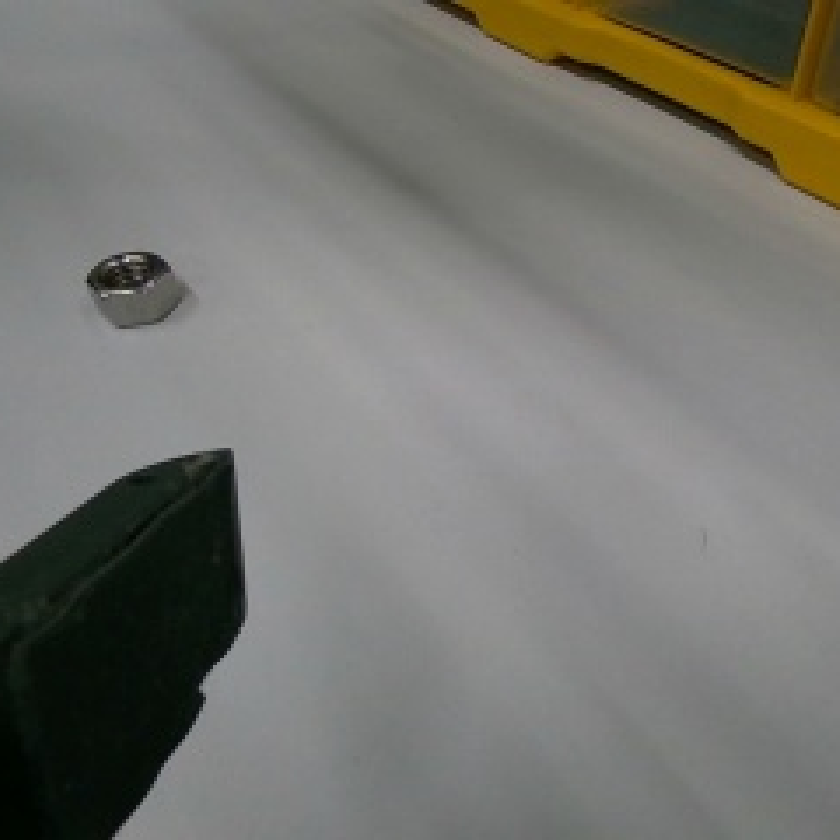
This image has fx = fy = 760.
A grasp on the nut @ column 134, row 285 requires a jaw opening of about 22 mm.
